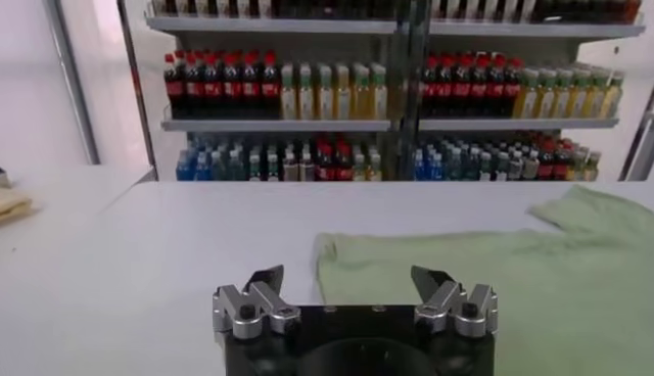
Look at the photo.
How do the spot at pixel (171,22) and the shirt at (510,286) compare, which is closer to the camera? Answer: That's the shirt at (510,286).
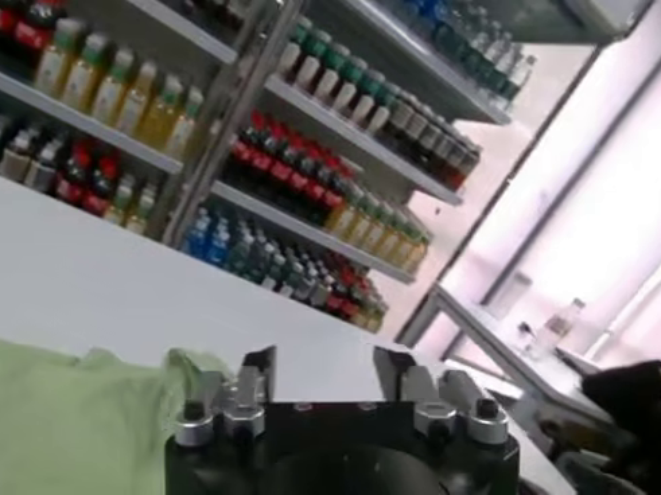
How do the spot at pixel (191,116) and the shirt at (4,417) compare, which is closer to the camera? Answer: That's the shirt at (4,417).
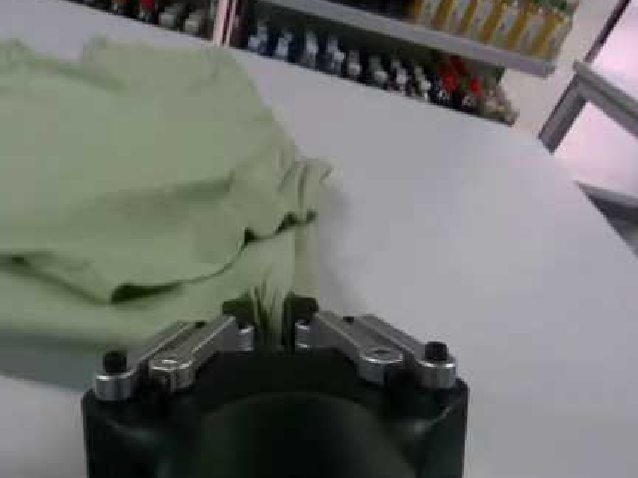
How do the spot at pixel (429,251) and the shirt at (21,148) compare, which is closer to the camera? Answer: That's the shirt at (21,148).
